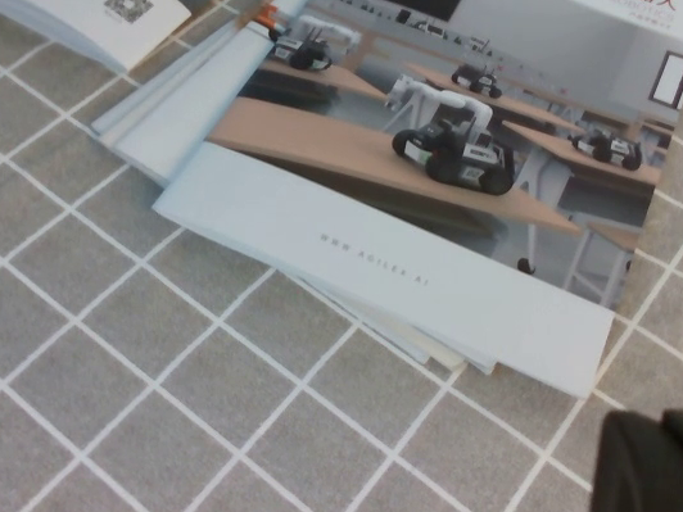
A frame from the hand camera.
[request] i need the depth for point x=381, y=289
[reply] Around 34 cm
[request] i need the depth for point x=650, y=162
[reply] Around 40 cm
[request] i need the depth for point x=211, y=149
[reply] Around 37 cm
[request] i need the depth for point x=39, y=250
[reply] Around 36 cm
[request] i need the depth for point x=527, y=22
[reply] Around 44 cm
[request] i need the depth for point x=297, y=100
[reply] Around 39 cm
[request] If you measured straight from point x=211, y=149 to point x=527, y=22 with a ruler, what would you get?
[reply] Around 20 cm
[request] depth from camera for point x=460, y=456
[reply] Around 32 cm
